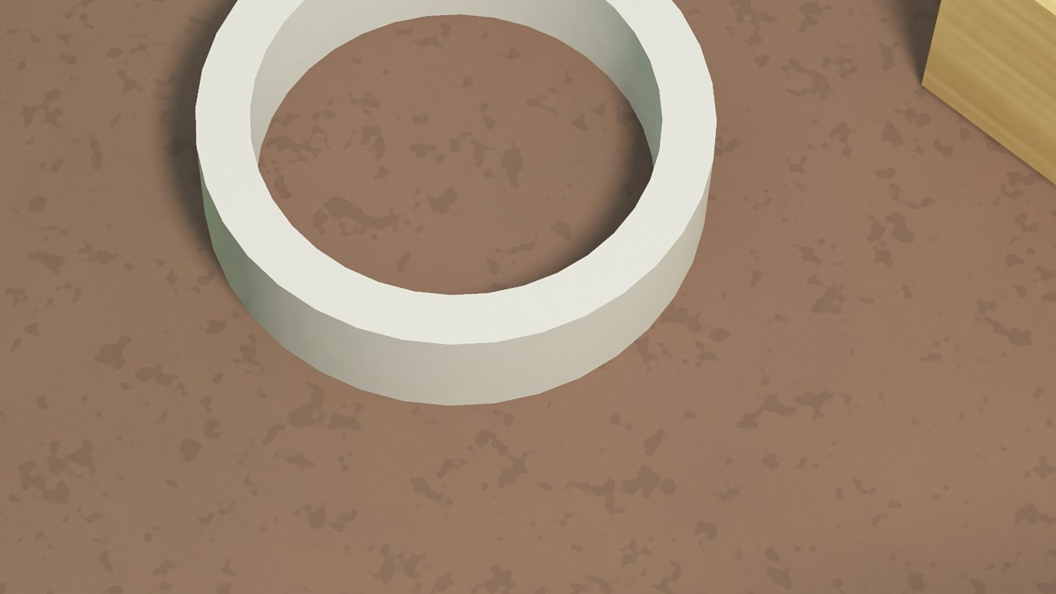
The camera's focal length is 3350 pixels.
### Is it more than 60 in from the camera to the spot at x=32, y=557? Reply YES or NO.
NO

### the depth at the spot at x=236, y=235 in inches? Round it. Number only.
24

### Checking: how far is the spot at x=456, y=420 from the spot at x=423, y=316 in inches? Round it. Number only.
1

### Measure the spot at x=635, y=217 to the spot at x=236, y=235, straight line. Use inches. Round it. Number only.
3

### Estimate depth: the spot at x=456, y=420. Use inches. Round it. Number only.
24

